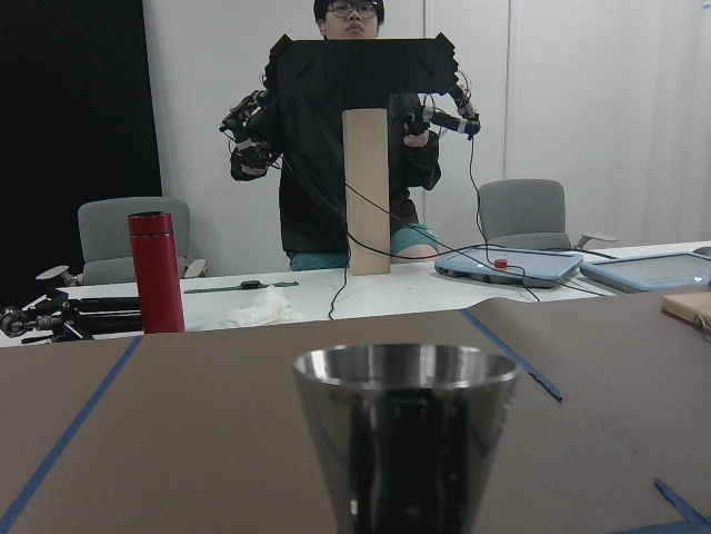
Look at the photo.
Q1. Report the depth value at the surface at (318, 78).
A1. I'd say 116.1 cm.

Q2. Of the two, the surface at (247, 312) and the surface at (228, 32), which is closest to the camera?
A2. The closer one is the surface at (247, 312).

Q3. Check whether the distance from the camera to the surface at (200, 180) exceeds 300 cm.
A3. no

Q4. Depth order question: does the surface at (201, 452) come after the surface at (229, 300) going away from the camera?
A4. no

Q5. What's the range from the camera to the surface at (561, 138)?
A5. I'd say 267.1 cm.

